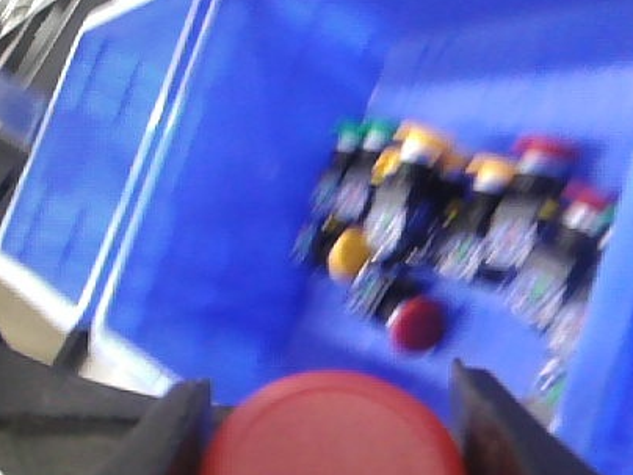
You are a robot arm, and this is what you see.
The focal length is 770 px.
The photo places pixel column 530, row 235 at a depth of 0.44 metres.
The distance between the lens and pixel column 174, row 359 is 0.59 metres.
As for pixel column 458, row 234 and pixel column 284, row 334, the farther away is pixel column 284, row 334.
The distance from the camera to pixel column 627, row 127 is 0.44 metres.
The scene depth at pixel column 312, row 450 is 0.11 metres.
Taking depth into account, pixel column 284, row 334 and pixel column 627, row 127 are 0.32 metres apart.
